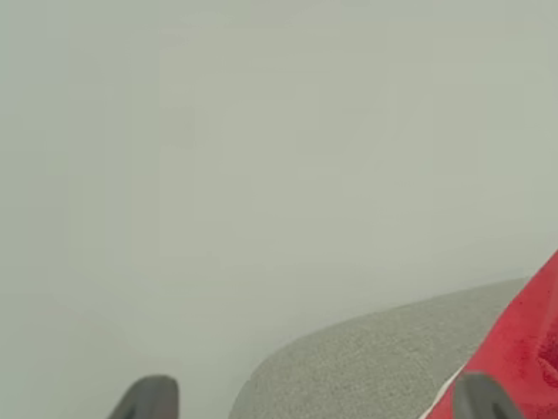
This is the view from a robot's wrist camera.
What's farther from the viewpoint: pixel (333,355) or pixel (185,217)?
pixel (185,217)
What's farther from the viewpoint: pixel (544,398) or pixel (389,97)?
pixel (389,97)
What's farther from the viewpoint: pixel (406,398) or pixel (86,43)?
pixel (86,43)
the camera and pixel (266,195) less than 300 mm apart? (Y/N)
N
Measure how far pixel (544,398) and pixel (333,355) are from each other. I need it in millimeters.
232
